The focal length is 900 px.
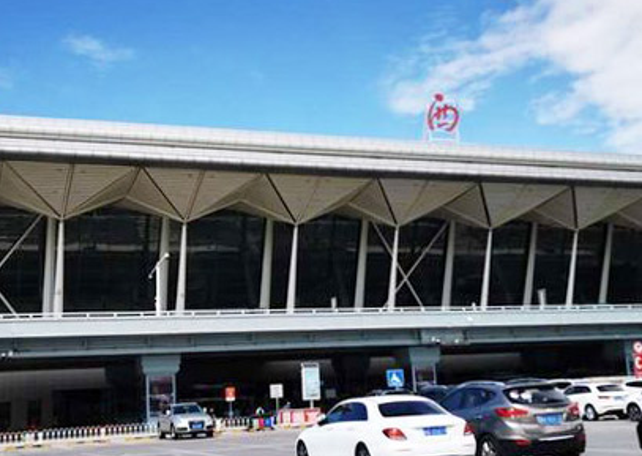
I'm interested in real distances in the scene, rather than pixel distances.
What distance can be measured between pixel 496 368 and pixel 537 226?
14096 mm

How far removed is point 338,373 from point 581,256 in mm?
22138

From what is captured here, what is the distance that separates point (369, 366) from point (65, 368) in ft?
69.6

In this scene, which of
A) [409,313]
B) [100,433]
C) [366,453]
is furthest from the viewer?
[409,313]

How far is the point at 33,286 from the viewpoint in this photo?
56.5 m

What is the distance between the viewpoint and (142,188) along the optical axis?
5203 centimetres

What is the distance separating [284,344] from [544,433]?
35138 mm

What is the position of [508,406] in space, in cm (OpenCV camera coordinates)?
(338, 321, 1611)

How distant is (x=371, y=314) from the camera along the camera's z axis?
51.4m

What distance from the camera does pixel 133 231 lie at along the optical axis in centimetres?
5642

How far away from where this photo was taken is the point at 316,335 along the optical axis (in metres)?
51.3

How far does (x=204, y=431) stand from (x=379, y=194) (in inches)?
892

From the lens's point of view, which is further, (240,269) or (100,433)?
(240,269)

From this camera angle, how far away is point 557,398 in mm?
16360

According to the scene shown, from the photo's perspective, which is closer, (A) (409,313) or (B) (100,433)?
(B) (100,433)

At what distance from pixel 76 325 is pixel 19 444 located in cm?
673

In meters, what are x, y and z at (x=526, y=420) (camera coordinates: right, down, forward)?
(3.65, 3.42, 15.93)

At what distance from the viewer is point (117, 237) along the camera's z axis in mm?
56280

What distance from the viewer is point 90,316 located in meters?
48.1

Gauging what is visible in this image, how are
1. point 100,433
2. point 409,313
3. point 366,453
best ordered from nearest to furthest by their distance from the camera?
point 366,453, point 100,433, point 409,313

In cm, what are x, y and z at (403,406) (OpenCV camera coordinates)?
(144, 313, 1580)

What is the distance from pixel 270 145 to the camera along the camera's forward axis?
54.0 metres

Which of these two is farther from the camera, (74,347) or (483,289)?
(483,289)
